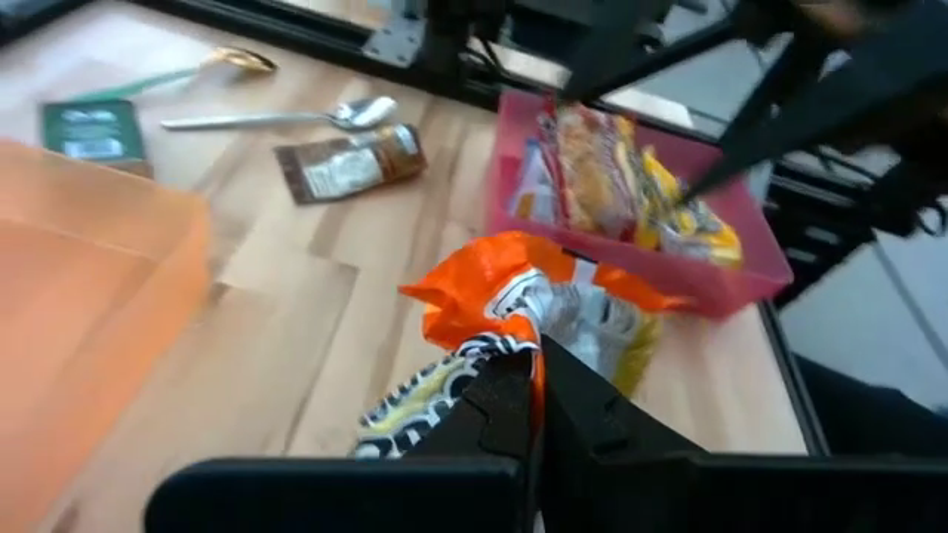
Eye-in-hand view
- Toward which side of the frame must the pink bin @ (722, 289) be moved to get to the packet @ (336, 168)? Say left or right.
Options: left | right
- left
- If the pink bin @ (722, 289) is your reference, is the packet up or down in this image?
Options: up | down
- up
